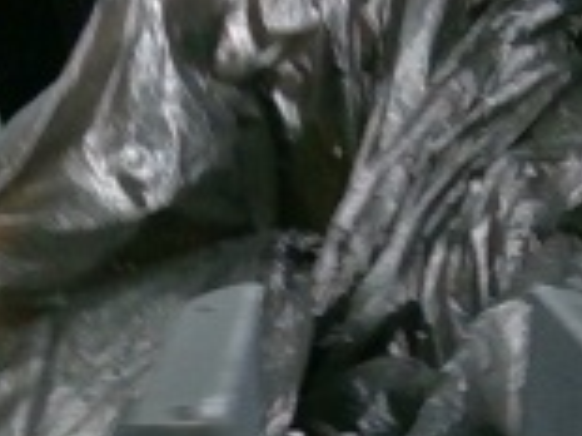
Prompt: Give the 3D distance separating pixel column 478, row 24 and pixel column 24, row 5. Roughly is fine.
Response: approximately 1.5 meters

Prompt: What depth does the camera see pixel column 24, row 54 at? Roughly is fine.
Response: approximately 1.6 meters

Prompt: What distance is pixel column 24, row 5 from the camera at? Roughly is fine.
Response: approximately 1.6 meters

